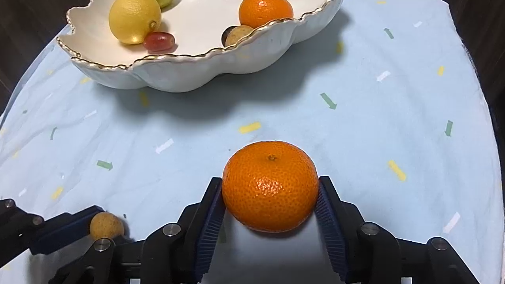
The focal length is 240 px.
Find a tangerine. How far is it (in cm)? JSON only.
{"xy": [270, 186], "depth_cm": 9.9}
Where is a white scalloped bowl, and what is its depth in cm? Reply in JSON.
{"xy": [207, 72], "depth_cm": 13.5}
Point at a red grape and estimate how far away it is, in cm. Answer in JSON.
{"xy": [159, 41], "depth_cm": 19.4}
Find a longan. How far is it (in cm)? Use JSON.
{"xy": [106, 226], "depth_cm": 10.9}
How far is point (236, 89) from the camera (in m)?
0.18
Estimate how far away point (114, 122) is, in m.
0.17
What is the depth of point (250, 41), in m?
0.12
